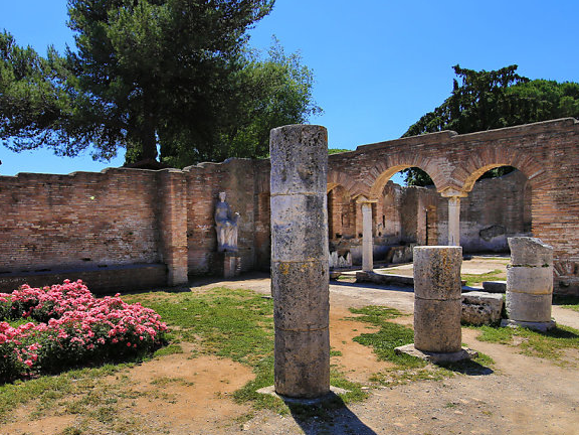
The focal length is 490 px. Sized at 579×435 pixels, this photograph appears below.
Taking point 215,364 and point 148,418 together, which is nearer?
point 148,418

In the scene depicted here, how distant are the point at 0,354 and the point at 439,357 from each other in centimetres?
594

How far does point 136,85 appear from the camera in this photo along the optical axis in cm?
2076

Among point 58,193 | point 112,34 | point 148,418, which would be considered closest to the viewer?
point 148,418

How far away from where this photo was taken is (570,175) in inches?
509

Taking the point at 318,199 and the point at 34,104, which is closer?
the point at 318,199

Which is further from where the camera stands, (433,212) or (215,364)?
(433,212)

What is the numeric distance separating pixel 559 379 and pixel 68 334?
21.4 ft

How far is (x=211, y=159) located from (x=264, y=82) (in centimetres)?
489

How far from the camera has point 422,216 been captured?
1020 inches

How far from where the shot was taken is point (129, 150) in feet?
84.3

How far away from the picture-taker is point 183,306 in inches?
432

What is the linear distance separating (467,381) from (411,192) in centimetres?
2001

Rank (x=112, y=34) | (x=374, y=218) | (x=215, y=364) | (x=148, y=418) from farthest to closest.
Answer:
(x=374, y=218), (x=112, y=34), (x=215, y=364), (x=148, y=418)

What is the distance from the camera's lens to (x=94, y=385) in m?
5.77

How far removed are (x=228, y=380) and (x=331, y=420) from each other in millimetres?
1703

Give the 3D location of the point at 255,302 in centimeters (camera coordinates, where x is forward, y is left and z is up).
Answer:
(1163, 83, -202)

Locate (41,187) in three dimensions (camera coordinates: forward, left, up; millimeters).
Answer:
(12410, 6563, 800)

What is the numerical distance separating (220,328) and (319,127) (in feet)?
15.6

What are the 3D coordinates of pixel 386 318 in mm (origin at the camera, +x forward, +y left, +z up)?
(10214, -1908, -2052)

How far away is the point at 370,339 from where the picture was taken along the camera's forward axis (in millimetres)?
8382

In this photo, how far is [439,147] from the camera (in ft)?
49.4

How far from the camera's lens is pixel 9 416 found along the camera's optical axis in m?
4.73
